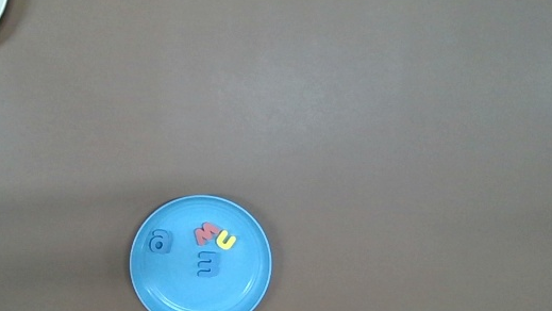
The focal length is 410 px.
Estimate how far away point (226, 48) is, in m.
0.557
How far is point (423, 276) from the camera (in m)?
0.603
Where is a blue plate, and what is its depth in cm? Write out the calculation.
Location: (200, 251)
Endpoints: (130, 263), (270, 263)
Size in pixels = 270 - 130 = 140 px
True size ≈ 19.6 cm
Depth = focal length * true size / size in pixels = 410 * 19.6 / 140 = 57.4 cm
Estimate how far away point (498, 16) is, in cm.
55.4
